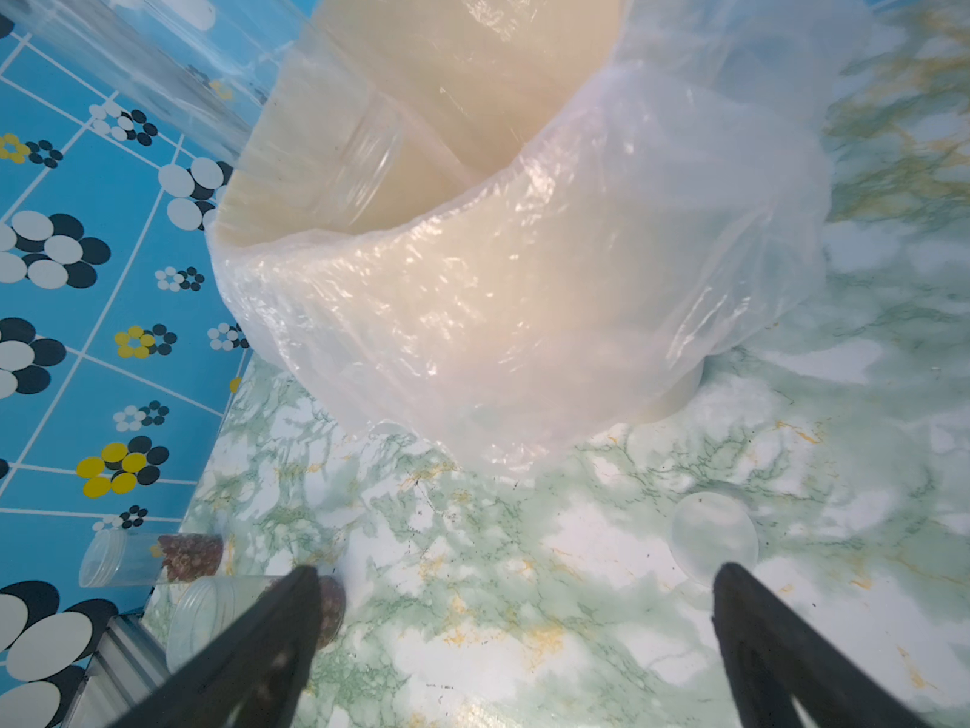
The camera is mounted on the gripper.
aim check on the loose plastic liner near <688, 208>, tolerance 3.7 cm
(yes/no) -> no
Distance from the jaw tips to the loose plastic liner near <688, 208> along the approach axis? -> 1.8 in
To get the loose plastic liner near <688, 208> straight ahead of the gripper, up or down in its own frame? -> up
